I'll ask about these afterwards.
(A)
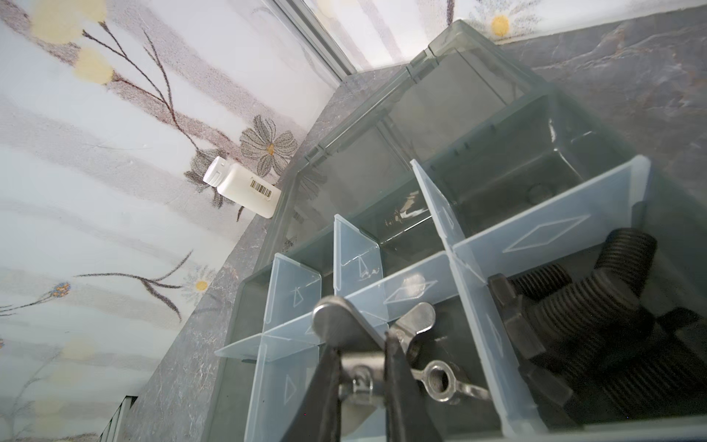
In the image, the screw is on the right.
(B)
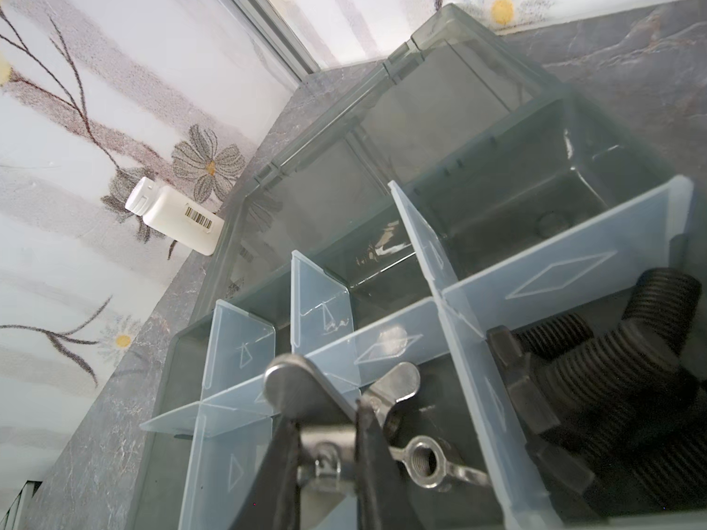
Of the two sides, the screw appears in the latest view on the right.
